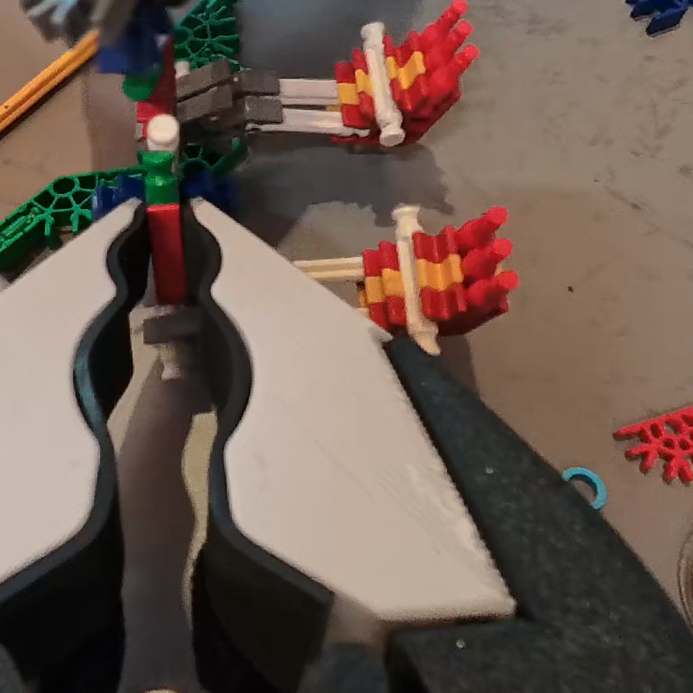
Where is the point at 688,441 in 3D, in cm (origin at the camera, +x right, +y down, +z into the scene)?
(7.1, 1.9, 18.3)

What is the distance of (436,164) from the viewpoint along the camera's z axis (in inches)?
8.25

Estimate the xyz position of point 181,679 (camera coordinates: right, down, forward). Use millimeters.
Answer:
(-37, 70, 153)

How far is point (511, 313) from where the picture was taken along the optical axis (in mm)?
194

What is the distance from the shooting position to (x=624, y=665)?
0.07 m

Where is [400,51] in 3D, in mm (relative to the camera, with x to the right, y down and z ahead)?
(10, -67, 162)

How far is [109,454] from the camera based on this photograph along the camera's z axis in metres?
0.08

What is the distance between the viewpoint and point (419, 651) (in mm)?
66

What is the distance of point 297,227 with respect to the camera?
0.648 ft

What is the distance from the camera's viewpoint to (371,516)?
76 millimetres

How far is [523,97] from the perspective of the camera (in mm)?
222

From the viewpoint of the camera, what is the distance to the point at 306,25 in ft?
0.74
